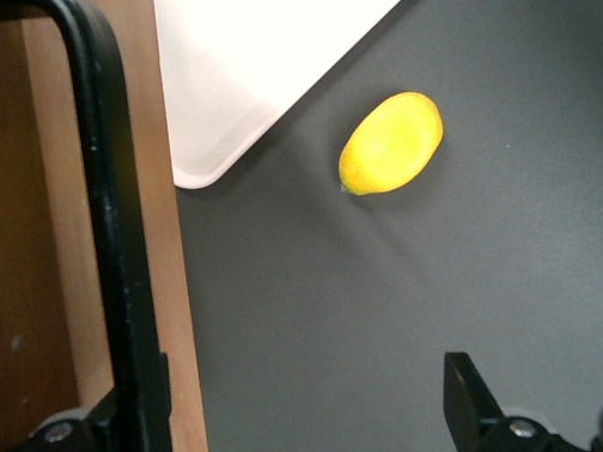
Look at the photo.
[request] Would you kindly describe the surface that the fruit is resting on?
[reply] A plain dark grey surface
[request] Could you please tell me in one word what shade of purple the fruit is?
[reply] Yellow
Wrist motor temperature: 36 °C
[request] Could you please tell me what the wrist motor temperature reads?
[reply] 36 °C
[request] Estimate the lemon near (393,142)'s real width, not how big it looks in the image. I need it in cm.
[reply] About 5.4 centimetres
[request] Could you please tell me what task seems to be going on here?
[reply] The gripper seems to be getting ready to pick up a fruit.
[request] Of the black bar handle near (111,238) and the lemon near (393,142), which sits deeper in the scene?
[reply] The lemon
